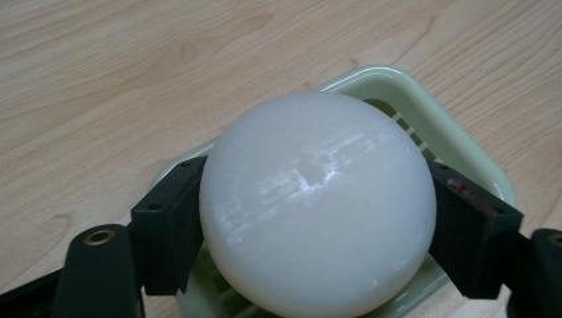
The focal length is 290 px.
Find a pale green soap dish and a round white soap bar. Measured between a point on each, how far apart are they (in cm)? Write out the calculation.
Pale green soap dish: at (381, 85), depth: about 12.6 cm
Round white soap bar: at (317, 196), depth: about 7.0 cm
Difference across the image: about 5.4 cm
Depth difference = 12.6 - 7.0 = 5.6 cm
Straight-line distance = sqrt(difference across the image^2 + depth difference^2) = sqrt(5.4^2 + 5.6^2) = 7.8 cm
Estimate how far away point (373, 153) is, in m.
0.074
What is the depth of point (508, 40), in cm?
17.6
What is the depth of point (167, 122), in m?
0.150
